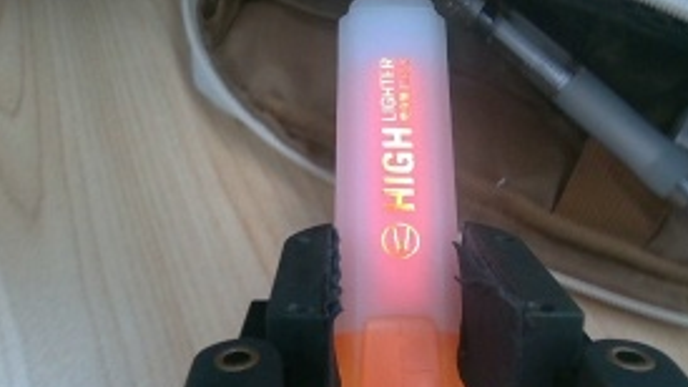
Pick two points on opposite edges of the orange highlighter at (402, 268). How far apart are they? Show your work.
True span: about 1.8 cm
Edges: (342, 268), (455, 268)
Span in the image = 455 - 342 = 113 px
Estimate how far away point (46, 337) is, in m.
0.146
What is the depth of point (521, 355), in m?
0.069
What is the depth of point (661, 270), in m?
0.145
